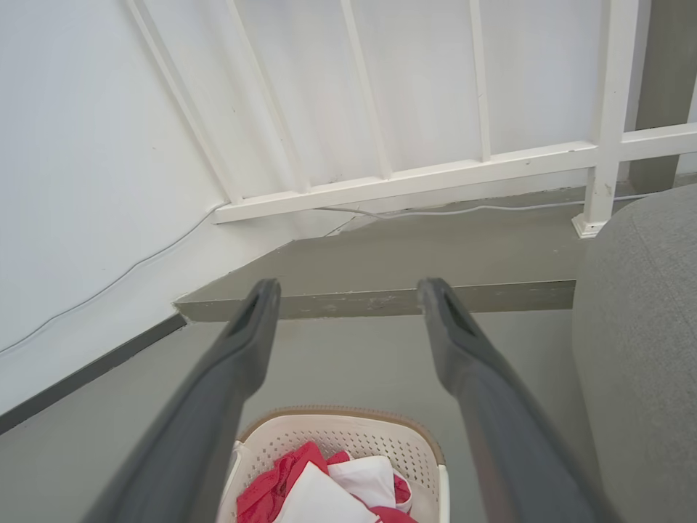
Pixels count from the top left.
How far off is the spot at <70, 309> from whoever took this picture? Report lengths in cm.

around 80.7 cm

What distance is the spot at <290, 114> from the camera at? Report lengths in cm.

around 92.9 cm

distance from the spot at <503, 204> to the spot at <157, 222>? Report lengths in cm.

around 83.9 cm

